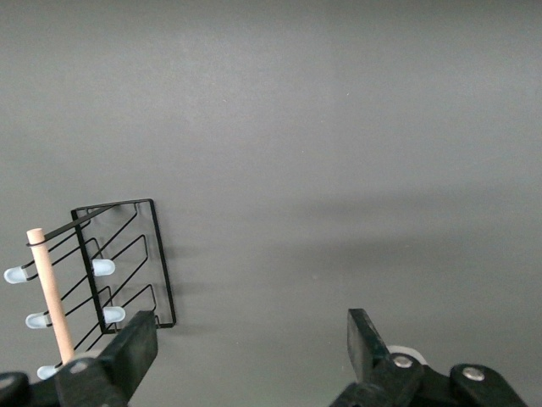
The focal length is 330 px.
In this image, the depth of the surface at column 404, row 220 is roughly 52.0 centimetres.
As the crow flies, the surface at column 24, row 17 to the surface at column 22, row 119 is 14.3 centimetres.
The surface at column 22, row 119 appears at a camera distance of 49.8 centimetres.
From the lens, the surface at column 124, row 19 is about 46.5 centimetres away.
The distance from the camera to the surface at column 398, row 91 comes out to 47.7 centimetres.
